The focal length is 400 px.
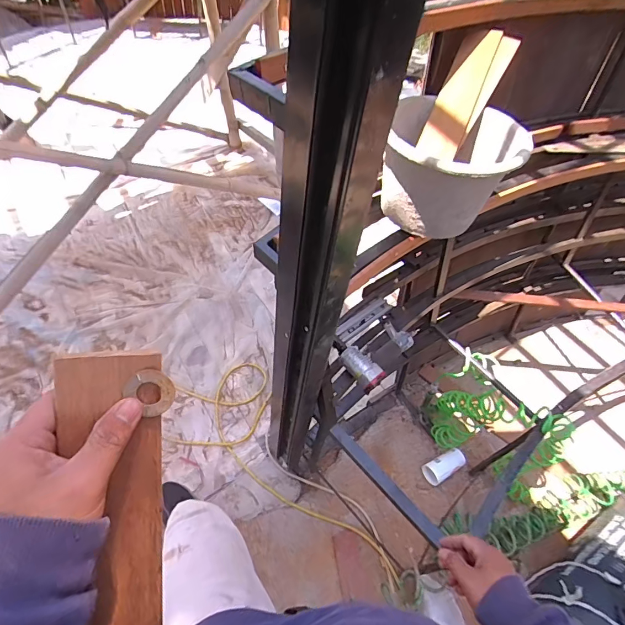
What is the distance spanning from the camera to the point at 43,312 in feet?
4.975

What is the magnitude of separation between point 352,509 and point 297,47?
1196mm

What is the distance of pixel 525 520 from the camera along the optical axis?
3.712ft

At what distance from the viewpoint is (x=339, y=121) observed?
1.210 ft

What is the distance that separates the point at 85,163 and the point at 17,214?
2.697ft

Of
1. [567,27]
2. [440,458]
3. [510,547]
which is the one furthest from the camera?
[440,458]

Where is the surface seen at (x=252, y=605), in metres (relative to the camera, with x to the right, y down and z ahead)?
(-0.076, 0.371, 0.506)

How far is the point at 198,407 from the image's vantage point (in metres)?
1.386

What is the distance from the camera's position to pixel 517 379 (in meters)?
1.620

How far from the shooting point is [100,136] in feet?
7.493

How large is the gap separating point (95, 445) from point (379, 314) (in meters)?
0.804

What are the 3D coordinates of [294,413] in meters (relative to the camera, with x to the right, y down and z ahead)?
(-0.041, 0.229, 0.909)

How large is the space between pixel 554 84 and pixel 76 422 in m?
1.265

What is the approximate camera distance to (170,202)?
199.5 centimetres

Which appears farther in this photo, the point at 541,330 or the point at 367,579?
the point at 541,330

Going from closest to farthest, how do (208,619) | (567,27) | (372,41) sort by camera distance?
(372,41)
(208,619)
(567,27)

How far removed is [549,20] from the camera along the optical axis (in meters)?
0.905

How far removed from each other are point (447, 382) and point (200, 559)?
1.074m

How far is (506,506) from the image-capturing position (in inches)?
49.54

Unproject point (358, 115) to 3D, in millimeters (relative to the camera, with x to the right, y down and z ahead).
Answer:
(39, -167, 339)

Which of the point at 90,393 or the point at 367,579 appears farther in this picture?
the point at 367,579

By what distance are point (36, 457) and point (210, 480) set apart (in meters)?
1.106

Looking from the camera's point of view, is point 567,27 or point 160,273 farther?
point 160,273
